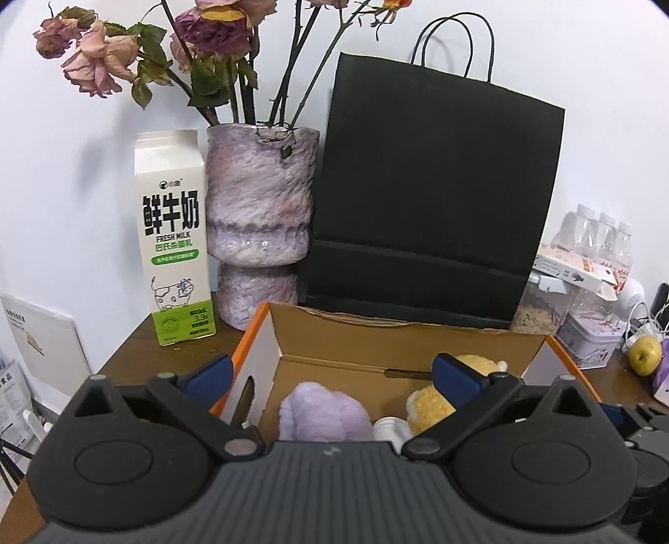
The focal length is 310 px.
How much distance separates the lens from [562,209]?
1.288 feet

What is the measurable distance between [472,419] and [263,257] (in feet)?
0.904

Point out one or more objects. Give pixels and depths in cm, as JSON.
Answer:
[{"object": "milk carton", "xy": [174, 243], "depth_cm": 28.5}, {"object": "open cardboard box", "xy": [376, 335], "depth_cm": 31.4}]

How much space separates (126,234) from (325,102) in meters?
0.390

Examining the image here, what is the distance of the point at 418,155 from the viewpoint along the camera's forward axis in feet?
0.928

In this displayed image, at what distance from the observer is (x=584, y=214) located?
0.360 meters

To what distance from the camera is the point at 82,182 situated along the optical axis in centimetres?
41.1

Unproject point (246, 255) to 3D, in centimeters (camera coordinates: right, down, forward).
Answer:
(-8.9, -2.4, 31.2)

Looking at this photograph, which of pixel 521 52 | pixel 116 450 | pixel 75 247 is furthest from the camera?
pixel 75 247

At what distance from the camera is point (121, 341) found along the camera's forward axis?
1.805 ft

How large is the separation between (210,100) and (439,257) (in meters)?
0.291

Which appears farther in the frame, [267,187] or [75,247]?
[75,247]

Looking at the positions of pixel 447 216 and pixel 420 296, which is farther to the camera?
pixel 420 296

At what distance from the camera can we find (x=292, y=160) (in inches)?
11.57

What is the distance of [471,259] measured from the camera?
0.317 m

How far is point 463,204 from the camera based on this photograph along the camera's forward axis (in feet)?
0.969

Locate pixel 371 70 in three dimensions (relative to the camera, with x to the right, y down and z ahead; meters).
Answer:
(0.038, -0.204, 0.255)

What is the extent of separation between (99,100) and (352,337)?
553mm
